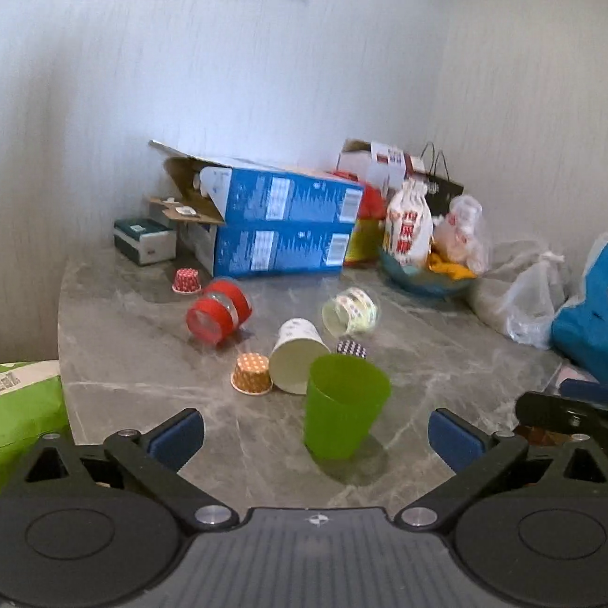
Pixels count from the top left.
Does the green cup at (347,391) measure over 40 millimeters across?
yes
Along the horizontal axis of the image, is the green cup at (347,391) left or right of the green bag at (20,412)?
right
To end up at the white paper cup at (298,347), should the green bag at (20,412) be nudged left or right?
right
